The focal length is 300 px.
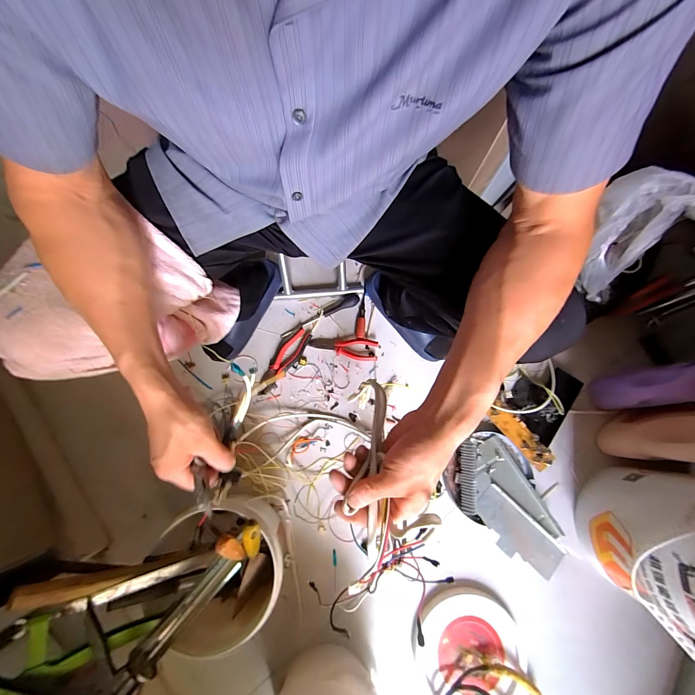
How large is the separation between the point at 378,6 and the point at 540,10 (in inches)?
3.37

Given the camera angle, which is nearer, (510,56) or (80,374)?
(510,56)

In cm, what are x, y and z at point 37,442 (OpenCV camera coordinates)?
(-65.5, 20.2, 64.3)

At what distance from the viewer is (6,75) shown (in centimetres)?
19.7

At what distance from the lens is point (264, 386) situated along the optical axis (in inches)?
29.42

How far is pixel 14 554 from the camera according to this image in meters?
0.516

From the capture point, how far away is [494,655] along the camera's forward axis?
623mm

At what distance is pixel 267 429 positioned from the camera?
73.5 centimetres

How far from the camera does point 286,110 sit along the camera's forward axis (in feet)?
0.787

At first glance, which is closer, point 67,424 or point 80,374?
point 80,374

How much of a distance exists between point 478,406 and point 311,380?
0.509 meters

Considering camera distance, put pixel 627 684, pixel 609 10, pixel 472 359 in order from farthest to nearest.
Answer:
pixel 627 684, pixel 472 359, pixel 609 10

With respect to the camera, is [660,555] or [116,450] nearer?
[660,555]

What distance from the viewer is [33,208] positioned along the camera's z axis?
0.283 metres

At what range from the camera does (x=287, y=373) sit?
756 millimetres

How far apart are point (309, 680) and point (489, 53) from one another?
89.0 centimetres

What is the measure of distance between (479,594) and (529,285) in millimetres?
701

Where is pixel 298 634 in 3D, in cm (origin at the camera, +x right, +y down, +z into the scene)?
(-10.0, 58.9, 62.4)

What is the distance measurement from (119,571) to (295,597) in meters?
0.348

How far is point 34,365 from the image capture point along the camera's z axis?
347mm

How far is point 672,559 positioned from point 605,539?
139 mm

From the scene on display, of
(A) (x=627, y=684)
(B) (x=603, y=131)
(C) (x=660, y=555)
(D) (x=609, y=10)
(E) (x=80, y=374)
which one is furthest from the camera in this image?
(A) (x=627, y=684)

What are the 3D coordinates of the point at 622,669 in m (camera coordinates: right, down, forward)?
(0.570, 0.667, 0.629)
